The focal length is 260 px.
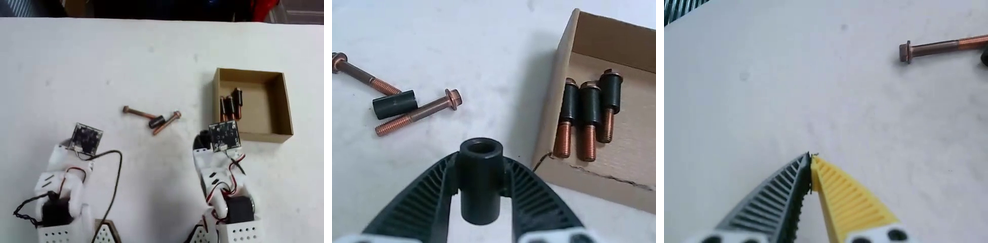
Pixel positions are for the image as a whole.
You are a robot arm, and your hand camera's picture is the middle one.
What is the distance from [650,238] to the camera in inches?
7.65

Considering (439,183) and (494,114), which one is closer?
(439,183)

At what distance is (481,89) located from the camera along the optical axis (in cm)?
25.3

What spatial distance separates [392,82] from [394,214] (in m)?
0.186

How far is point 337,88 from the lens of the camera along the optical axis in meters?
0.243

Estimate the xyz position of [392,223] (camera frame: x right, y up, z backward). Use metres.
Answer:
(-0.032, -0.032, -0.085)

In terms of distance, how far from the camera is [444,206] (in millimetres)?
100

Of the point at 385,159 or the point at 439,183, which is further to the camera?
the point at 385,159

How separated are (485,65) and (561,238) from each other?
8.39 inches

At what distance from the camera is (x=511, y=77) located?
0.262 metres

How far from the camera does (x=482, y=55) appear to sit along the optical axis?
27.4 cm

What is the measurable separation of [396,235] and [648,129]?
0.235 metres

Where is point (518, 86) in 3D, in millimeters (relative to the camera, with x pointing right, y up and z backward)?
(24, 34, -257)

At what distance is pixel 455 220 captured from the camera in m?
0.192

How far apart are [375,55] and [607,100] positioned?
22.4cm

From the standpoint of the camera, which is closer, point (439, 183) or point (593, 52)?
point (439, 183)

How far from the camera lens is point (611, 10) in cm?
32.2
